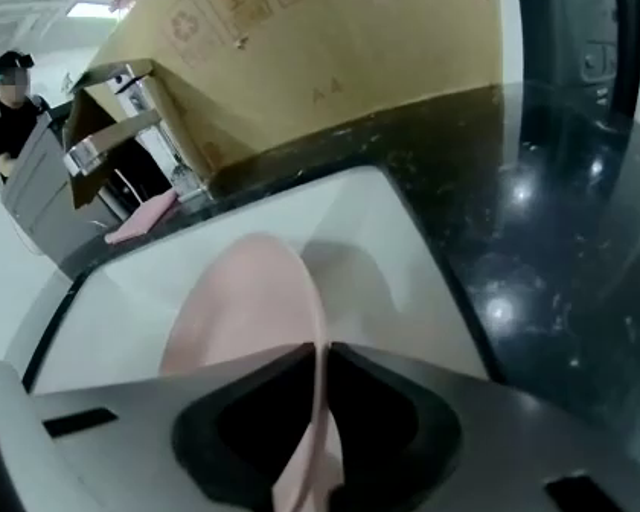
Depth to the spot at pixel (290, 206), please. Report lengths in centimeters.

about 22.3 centimeters

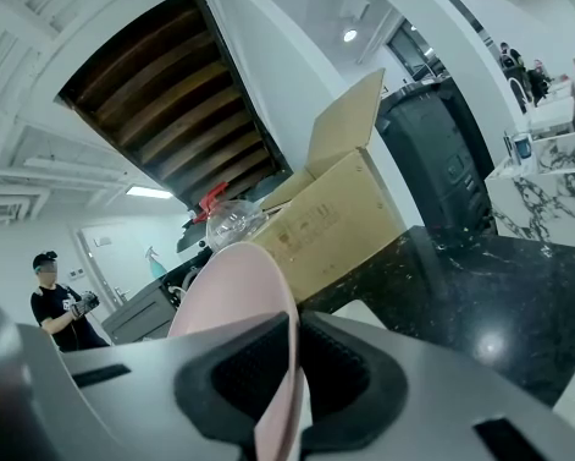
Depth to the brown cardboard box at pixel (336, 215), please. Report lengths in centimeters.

about 46.1 centimeters

